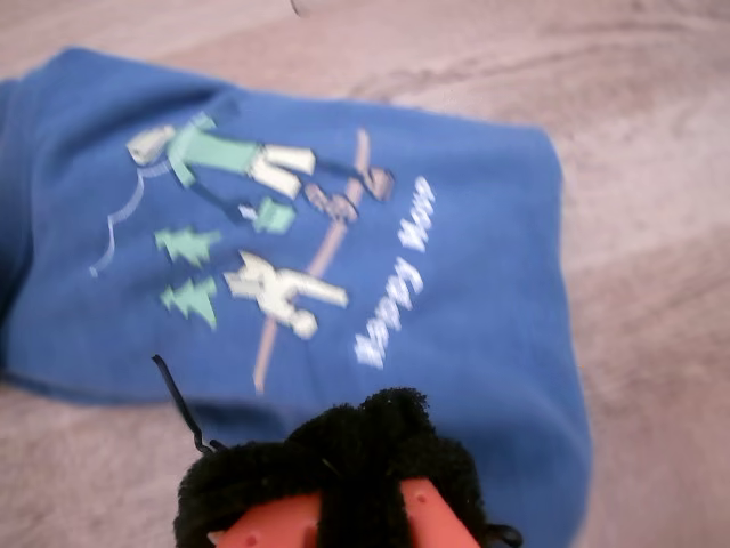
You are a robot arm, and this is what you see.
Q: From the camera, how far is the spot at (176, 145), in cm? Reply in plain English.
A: Measured from the camera, the spot at (176, 145) is 21.5 cm away.
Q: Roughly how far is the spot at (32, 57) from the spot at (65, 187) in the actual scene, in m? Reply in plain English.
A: Measured point to point, the spot at (32, 57) and the spot at (65, 187) are 0.144 m apart.
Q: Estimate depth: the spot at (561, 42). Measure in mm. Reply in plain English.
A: Looking through the camera, the spot at (561, 42) is about 230 mm away.
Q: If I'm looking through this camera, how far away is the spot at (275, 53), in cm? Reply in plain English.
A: Measured from the camera, the spot at (275, 53) is 25.4 cm away.
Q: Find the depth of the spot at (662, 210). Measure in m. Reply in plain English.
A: Along the camera's viewing axis, the spot at (662, 210) is 0.202 m out.
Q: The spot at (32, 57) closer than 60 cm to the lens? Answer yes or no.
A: yes
